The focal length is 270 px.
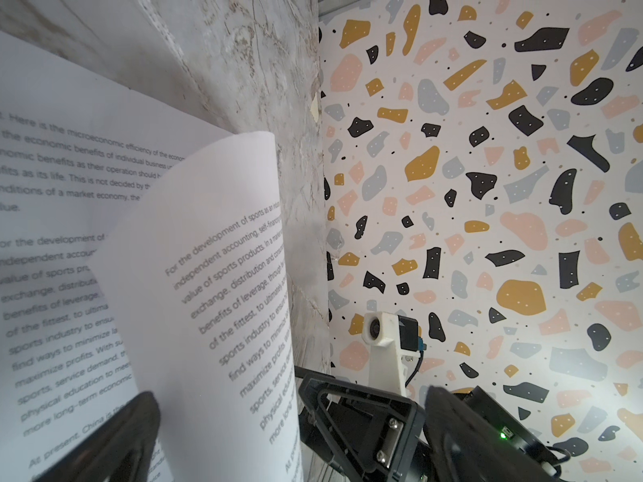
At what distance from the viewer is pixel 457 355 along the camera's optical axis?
0.494 metres

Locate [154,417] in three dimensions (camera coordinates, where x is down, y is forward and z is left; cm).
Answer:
(5.6, 8.3, 5.6)

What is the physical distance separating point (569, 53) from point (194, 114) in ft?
1.697

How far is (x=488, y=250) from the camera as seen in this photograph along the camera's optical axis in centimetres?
47.1

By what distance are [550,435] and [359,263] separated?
39.5cm

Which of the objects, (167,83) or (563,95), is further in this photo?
(563,95)

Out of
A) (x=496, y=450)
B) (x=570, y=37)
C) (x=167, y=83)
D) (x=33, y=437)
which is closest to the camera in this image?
(x=496, y=450)

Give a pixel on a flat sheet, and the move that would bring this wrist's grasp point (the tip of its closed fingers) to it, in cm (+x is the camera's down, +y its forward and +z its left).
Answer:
(17, 188), offset (-7.4, 0.0, 10.4)

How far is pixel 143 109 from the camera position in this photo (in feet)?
0.471

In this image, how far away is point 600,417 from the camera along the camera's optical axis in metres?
0.451

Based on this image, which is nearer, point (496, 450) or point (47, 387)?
point (496, 450)

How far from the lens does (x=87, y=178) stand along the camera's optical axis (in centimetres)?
11.5

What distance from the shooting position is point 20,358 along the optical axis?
0.089m

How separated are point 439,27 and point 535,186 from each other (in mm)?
273

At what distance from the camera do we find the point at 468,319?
48.6 cm

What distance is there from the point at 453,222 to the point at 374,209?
129 millimetres

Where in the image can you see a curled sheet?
(212, 271)

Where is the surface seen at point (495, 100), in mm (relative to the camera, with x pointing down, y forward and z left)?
(-198, 453, -258)

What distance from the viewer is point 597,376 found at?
44.9 centimetres
